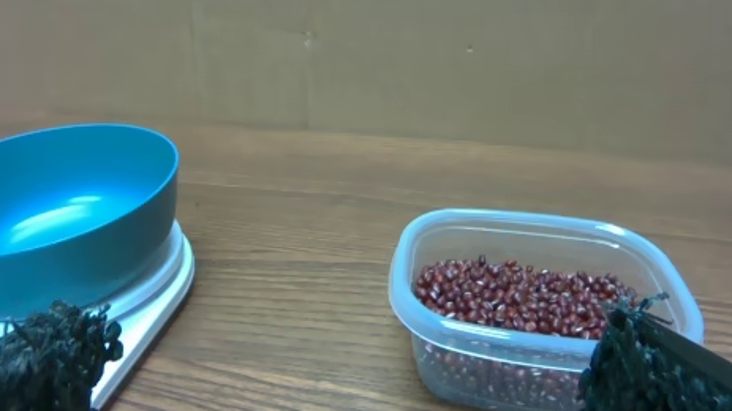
Query: Which way should the camera pan to bring the teal bowl located at [27, 225] to the centre of the view, right or left?
Result: left
Query: If you counted objects on each side of the photo's vertical midline, which side's count, left or right, would include the teal bowl located at [27, 225]?
Result: left
